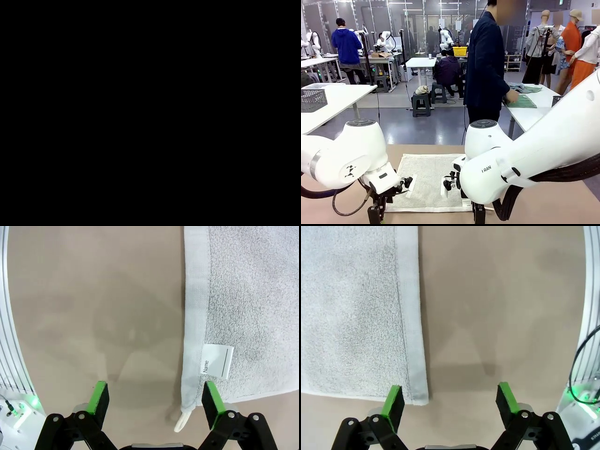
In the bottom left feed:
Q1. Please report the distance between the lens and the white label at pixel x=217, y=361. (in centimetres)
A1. Maybe 14.5 cm.

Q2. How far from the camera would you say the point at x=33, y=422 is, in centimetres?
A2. 33.4 cm, roughly.

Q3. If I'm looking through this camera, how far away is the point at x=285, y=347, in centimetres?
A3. The camera is 14.1 cm from the point at x=285, y=347.

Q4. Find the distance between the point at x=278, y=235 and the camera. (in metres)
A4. 0.097 m, roughly.

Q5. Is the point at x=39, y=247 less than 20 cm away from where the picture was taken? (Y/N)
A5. Y

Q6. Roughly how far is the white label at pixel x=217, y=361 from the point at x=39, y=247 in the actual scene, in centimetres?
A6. They're about 18.9 cm apart.

